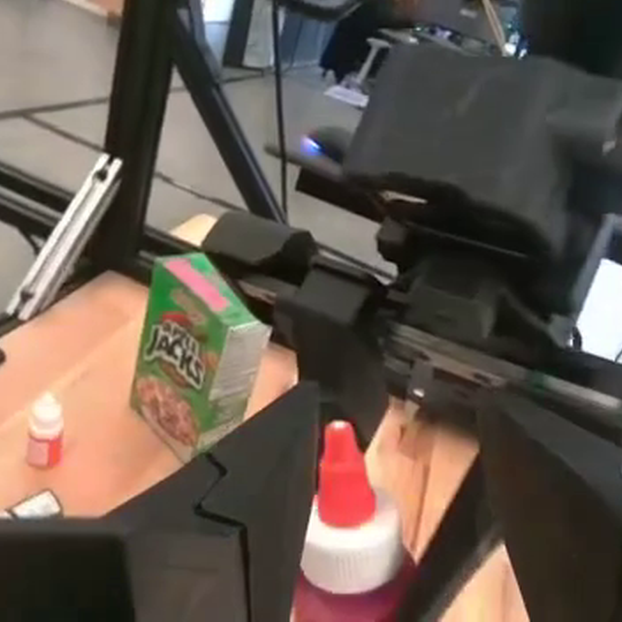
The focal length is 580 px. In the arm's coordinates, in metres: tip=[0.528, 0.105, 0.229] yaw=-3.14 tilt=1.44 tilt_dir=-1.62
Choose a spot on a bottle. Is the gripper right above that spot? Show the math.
Bottle: at (338, 527)
Where the gripper would land: (312, 595)
Error right in the picture ≈ 0.002 m
Error up in the picture ≈ 0.012 m
Picture right, in the arm's axes = (cos(yaw), sin(yaw)) = (cos(-3.14), sin(-3.14)) = (-1.000, -0.002)
Picture up, in the arm's axes = (-sin(yaw), cos(yaw)) = (0.002, -1.000)
Move = error right × picture right + error up × picture up = 0.002 × (-1.000, -0.002) + 0.012 × (0.002, -1.000) = (-0.002, -0.012) m
New position = tip + move = (0.528, 0.105) + (-0.002, -0.012) = (0.526, 0.093) m
Distance to move = √((-0.002)² + (-0.012)²) = 0.012 m
Lined up (within 0.02 m)? 0.012 < 0.02, so yes
